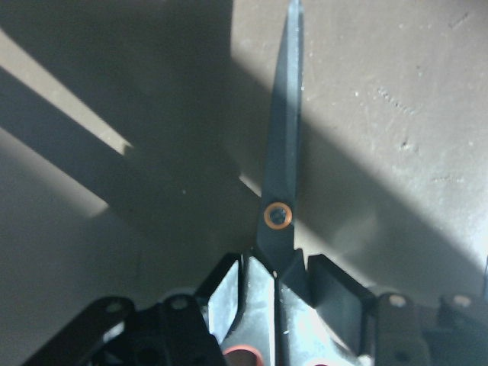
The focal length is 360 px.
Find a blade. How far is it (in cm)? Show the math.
Pixel: (275, 242)
Endpoints: (273, 270), (287, 17)
Span in the image = √((287 - 273)² + (270 - 17)²) = 253 px
Real span ≈ 9.7 cm
Depth = focal length · real span / span in the image = 360 · 9.7 / 253 = 13.8 cm
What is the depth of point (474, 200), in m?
0.144
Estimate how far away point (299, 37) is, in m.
0.136
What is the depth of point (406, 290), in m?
0.151
